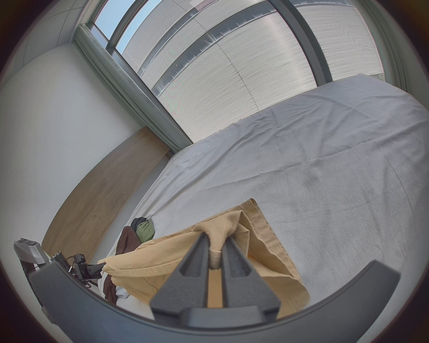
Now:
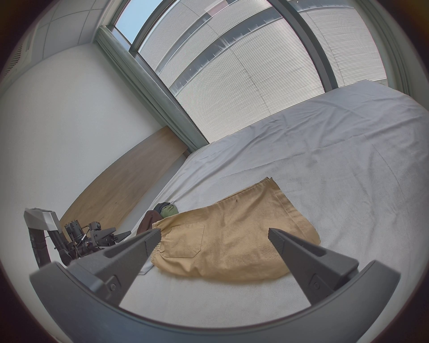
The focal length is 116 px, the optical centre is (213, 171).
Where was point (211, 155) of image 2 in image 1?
[192, 158]
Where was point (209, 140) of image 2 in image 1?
[192, 140]
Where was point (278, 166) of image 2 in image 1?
[266, 182]
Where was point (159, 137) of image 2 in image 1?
[138, 139]
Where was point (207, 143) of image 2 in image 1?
[190, 143]
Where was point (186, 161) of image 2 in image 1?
[167, 164]
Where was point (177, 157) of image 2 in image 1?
[159, 159]
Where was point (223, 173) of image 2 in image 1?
[202, 184]
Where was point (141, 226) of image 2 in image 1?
[119, 245]
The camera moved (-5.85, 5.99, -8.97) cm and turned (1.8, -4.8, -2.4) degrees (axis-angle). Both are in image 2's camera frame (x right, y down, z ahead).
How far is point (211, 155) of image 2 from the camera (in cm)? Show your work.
Match in image 1: (192, 158)
Lens distortion: small
With the camera's turn undone = (192, 158) rotated by (-1.8, 4.8, 2.4) degrees = (202, 161)
Disparity in x = 202 − 211 = -9 px, too small to triangulate
Depth ≈ 92.2 cm
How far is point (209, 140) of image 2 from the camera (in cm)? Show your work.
Match in image 1: (192, 140)
Lens distortion: small
With the camera's turn undone = (192, 140) rotated by (-1.8, 4.8, 2.4) degrees = (203, 144)
Disparity in x = 203 − 209 = -6 px, too small to triangulate
Depth ≈ 139.9 cm
